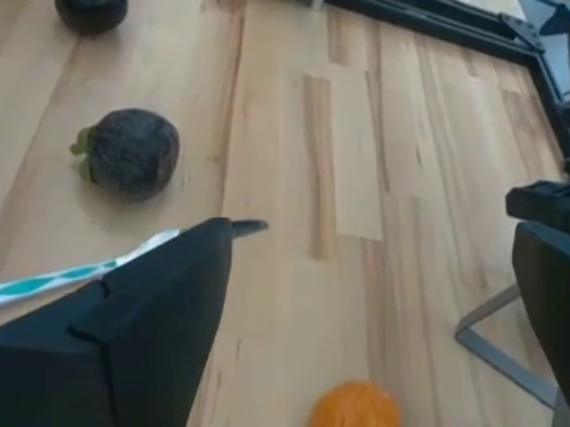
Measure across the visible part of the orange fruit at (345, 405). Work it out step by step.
Physical size ≈ 4.9 cm
Edges: (313, 405), (398, 405)
Size in the image = 398 - 313 = 85 px
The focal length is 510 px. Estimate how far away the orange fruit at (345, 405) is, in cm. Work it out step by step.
Distance = focal length * physical size / size in the image = 510 * 4.9 / 85 = 29.4 cm
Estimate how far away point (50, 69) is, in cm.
39.7
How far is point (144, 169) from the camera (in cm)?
32.8
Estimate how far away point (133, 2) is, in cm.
47.9
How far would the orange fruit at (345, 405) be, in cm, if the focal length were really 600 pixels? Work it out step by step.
Distance = focal length * physical size / size in the image = 600 * 4.9 / 85 = 34.6 cm
